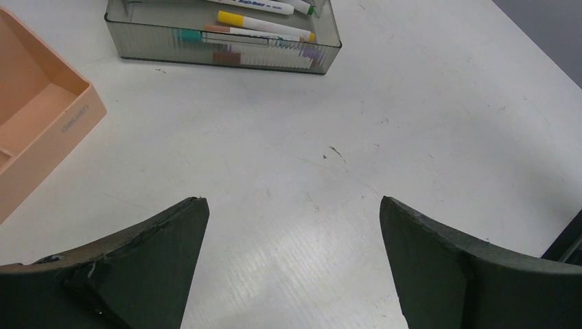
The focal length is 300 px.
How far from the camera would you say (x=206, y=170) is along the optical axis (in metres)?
0.296

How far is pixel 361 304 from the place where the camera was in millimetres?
279

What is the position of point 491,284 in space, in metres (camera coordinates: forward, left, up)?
(0.065, -0.043, -0.026)

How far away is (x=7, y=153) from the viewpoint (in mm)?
219

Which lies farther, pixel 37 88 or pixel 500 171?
pixel 500 171

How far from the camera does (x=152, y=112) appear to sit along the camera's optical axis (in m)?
0.306

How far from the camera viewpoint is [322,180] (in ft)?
1.057

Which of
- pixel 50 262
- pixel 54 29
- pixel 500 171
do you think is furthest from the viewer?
pixel 500 171

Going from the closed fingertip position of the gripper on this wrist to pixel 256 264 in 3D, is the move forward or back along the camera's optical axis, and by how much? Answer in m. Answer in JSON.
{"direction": "forward", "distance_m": 0.122}

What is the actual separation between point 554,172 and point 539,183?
4.2 cm

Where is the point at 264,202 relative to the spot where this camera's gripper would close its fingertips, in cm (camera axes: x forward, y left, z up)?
(14.7, 2.9, -1.7)

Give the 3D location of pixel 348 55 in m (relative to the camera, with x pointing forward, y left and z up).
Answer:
(0.410, -0.074, 0.155)

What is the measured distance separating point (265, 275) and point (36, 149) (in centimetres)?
21.2

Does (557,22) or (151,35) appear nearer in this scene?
(151,35)

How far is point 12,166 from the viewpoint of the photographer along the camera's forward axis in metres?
0.217

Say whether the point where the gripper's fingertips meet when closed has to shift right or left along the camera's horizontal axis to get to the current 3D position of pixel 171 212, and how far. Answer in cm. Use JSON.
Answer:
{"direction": "left", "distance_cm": 4.7}

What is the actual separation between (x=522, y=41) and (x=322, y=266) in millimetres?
563

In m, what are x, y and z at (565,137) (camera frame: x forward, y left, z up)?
(0.451, -0.414, 0.046)

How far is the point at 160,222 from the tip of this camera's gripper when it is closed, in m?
0.064

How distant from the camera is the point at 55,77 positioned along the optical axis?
272 mm

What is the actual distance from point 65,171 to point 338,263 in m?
0.264

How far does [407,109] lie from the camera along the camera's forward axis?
395mm

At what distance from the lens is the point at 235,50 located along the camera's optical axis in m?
0.327

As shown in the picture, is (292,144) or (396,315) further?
(292,144)

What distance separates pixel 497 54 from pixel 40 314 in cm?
63.0

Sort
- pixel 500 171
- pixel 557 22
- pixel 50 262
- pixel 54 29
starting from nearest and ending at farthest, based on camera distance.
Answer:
pixel 50 262
pixel 54 29
pixel 500 171
pixel 557 22

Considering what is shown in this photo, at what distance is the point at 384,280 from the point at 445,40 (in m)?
0.399
